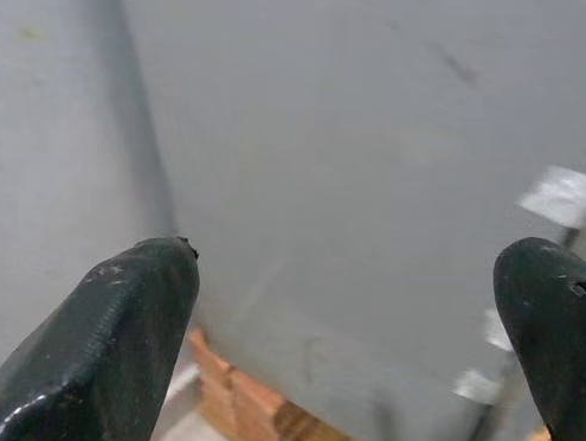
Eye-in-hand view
distance camera to the point at (565,306) (cm) ... 7.3
the point at (500,280) depth (from camera) (cm) ... 10.1
the point at (351,147) z-depth (cm) ... 38.8
camera-to-point at (337,363) distance (cm) ... 56.8
the point at (379,66) z-depth (cm) ... 33.3
